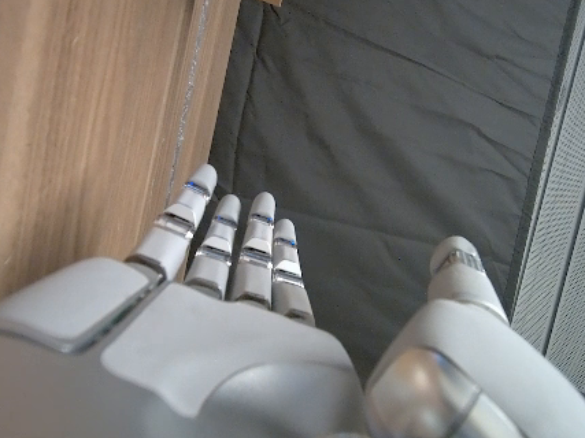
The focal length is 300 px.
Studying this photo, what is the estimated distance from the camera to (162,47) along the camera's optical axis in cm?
26.3

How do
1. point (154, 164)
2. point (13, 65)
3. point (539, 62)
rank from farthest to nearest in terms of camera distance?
point (539, 62)
point (154, 164)
point (13, 65)

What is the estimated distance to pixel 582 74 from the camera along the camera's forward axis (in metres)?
1.448

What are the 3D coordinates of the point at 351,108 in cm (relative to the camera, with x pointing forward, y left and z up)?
(70.0, -13.3, 23.0)

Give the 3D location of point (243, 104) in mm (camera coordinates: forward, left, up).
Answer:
(651, 105, 223)

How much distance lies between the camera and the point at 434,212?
2.452 ft

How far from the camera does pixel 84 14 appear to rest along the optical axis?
0.153m

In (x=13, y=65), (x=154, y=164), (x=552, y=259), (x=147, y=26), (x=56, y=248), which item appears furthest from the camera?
(x=552, y=259)

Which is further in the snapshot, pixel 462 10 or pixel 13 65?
pixel 462 10

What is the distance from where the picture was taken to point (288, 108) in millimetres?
671

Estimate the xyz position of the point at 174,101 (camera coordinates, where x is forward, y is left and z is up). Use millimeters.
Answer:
(326, 125, 115)

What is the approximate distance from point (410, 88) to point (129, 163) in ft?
2.224

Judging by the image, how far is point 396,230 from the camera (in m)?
0.728

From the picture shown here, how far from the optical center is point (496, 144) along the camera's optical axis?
2.561 feet

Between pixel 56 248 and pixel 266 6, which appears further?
pixel 266 6

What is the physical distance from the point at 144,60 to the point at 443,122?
2.325 feet

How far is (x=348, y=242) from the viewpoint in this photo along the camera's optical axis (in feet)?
2.313

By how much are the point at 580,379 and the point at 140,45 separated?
173.1 cm

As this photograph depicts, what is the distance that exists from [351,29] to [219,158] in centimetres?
39.9

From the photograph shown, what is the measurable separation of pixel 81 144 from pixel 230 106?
1.661 feet

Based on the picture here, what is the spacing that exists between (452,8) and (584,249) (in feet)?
3.813

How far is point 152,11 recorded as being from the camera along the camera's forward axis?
229 millimetres

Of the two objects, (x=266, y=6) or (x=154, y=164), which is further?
(x=266, y=6)
